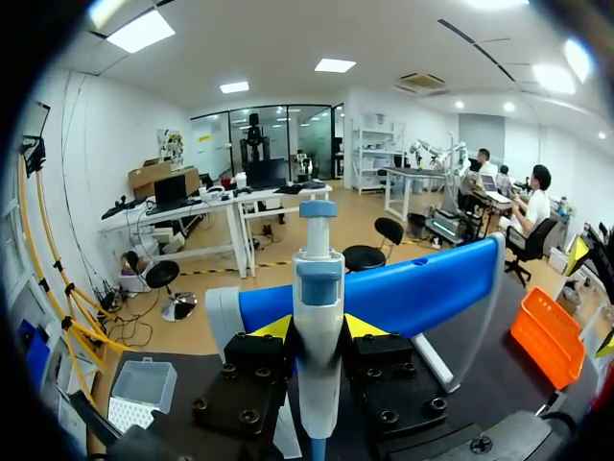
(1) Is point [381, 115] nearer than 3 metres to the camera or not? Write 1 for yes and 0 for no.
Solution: 0
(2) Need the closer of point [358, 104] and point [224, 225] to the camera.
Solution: Point [224, 225] sits closer.
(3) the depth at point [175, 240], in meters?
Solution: About 2.19 metres from the camera.
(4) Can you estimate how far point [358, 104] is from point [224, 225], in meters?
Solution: 3.79 metres
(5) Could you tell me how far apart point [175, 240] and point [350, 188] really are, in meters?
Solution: Approximately 3.96 metres.
